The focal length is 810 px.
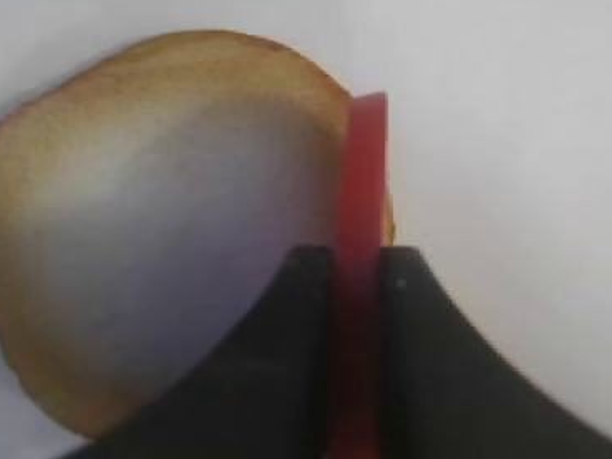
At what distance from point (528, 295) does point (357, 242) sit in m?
0.113

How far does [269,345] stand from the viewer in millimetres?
89

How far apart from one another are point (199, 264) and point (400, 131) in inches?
2.40

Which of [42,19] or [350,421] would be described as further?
[42,19]

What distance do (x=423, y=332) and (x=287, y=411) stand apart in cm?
2.2

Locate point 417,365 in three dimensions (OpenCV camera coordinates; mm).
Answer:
(11, 14, 85)

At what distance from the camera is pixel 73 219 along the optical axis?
18.0 centimetres

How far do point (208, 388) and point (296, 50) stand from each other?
132 millimetres

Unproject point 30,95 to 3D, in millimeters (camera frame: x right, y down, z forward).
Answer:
(-64, -32, 193)

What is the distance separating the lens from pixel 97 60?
0.193 meters

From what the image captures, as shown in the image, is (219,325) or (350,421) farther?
(219,325)

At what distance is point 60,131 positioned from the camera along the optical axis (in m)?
0.177

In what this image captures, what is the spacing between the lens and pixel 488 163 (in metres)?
0.209

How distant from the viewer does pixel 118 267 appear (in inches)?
7.22

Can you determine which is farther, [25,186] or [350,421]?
[25,186]

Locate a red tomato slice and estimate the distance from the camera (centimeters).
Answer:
[357,251], 11.7 centimeters

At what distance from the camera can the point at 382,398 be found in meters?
0.111

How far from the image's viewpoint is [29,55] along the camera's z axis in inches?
7.54
